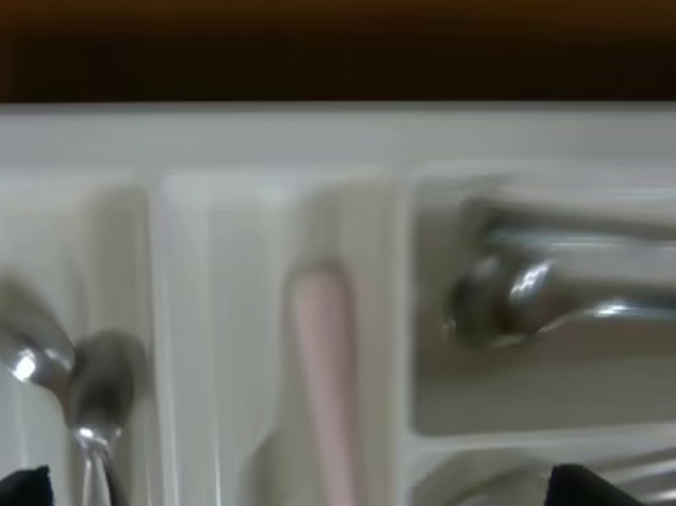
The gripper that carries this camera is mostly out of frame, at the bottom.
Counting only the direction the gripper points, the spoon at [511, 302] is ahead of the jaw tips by 15.5cm.
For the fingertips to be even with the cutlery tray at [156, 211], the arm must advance 13.0cm.
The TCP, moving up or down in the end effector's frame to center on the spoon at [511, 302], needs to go 5.0cm down.
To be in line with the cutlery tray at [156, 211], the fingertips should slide 4.9cm left.
